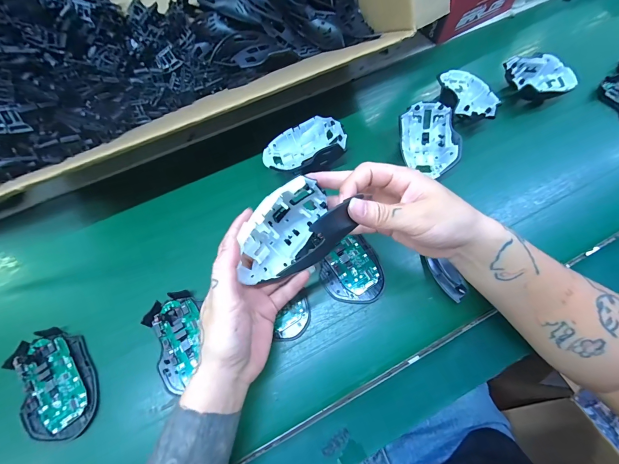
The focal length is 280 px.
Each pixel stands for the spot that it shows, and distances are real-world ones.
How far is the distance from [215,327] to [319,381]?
0.147 m

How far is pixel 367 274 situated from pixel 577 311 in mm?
189

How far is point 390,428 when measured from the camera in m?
0.294

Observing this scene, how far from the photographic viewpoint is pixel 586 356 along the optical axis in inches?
9.88

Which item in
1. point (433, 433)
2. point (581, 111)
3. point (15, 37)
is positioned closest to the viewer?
point (15, 37)

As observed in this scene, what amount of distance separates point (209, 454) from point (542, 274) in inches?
12.41

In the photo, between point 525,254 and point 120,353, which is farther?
point 120,353

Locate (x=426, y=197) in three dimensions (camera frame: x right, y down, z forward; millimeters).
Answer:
(95, -28, 229)

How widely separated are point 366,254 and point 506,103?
14.22 inches

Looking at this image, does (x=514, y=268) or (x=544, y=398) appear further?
(x=544, y=398)

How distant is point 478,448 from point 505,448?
0.050m

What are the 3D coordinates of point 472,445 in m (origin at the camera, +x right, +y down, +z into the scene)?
(0.217, 0.284, 0.377)

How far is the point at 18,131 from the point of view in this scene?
289 mm

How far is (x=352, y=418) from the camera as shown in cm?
29.4

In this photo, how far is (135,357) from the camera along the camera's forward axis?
1.688 feet

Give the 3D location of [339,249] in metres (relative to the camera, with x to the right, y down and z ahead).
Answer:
(0.037, 0.022, 0.351)

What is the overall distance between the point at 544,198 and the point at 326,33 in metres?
0.382

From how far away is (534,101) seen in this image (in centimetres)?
45.3

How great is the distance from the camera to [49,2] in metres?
0.321

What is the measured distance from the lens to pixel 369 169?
0.240 m

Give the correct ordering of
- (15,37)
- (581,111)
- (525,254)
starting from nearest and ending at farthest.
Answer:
(525,254) → (15,37) → (581,111)

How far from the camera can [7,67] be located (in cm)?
29.4

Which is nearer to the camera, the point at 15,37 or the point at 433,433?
the point at 15,37
